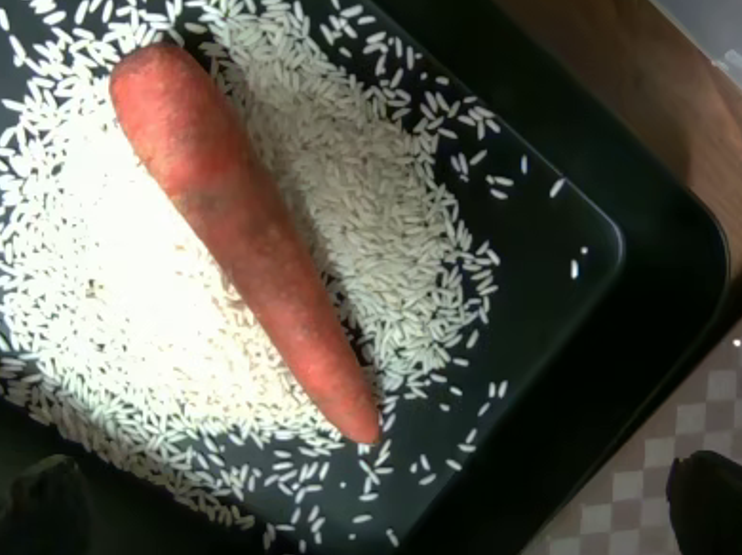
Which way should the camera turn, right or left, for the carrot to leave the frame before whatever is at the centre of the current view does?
right
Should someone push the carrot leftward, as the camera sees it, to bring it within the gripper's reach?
no
